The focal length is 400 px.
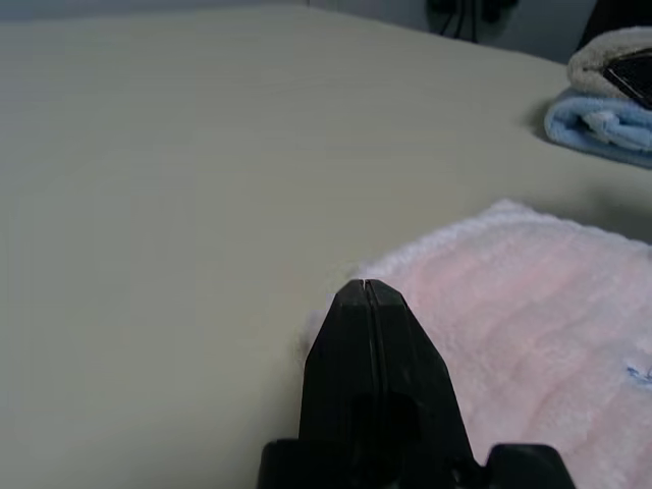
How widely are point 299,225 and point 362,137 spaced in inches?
5.99

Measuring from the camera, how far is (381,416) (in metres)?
0.070

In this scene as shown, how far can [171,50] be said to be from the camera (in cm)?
56.6

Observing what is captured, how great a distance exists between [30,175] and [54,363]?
176 millimetres

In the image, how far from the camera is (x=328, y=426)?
0.220 ft

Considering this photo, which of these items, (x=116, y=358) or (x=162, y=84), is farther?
(x=162, y=84)

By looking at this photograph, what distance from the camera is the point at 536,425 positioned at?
0.334 feet

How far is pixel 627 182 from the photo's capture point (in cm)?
32.5

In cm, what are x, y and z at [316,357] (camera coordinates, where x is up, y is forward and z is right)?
(-2.3, 8.3, -0.2)

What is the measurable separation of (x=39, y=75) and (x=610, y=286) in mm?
558

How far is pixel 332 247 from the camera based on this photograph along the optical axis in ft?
0.760

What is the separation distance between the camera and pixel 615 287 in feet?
0.457

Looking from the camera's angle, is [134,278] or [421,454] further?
[134,278]

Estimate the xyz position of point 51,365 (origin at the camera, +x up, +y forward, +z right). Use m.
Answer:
(-0.047, 0.159, -0.110)

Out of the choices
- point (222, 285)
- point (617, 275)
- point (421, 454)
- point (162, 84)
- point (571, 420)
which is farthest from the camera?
point (162, 84)

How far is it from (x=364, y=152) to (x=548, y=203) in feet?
0.478

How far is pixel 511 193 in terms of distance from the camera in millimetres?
298
